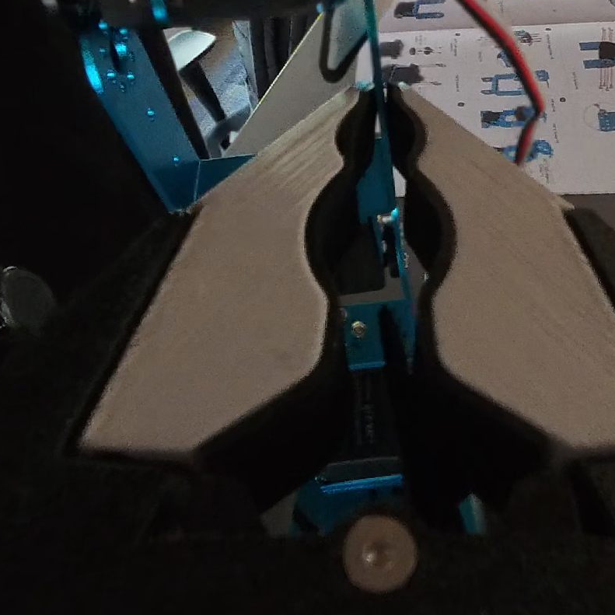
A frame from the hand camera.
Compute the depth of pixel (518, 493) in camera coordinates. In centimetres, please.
6.3
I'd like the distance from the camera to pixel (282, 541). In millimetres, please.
59
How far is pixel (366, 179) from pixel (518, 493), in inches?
4.1
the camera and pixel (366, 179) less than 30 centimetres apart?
yep
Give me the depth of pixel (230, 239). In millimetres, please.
92
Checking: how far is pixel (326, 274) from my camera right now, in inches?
4.0
